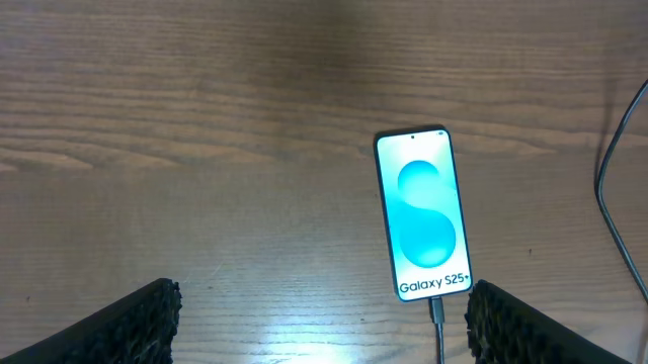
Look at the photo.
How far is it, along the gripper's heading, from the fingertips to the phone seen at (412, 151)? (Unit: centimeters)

22.3cm

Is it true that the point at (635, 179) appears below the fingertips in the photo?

No

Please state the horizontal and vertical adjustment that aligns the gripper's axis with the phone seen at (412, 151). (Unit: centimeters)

Right 8.2cm, down 3.9cm

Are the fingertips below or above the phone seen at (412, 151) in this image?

Below

